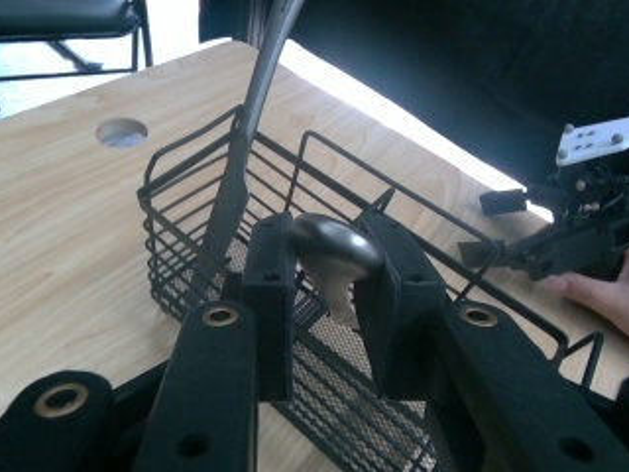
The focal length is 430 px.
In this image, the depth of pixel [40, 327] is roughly 272 millimeters.
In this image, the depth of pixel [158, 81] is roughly 483 millimeters.
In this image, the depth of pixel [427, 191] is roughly 455 millimeters.
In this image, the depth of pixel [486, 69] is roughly 1174 millimeters.
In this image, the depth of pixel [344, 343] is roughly 313 millimeters.
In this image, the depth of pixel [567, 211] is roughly 354 millimeters.
